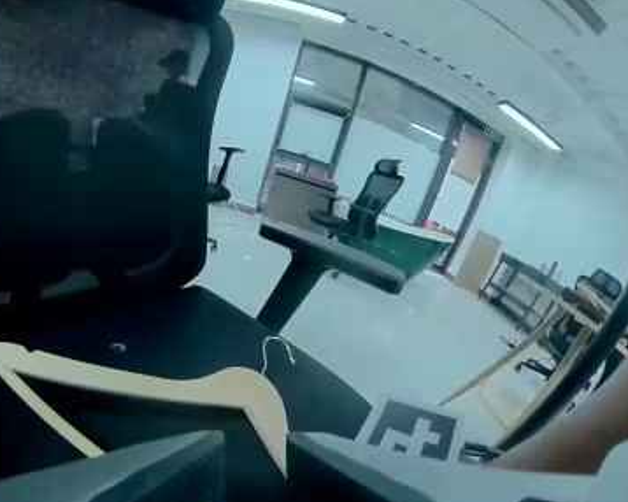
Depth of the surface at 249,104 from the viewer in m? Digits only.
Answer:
5.95
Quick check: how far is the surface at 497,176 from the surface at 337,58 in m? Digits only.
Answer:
5.19
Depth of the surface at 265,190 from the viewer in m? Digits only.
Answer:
6.60
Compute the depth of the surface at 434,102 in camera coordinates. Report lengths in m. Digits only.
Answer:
6.73
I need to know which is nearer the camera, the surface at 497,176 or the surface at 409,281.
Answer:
surface at 409,281
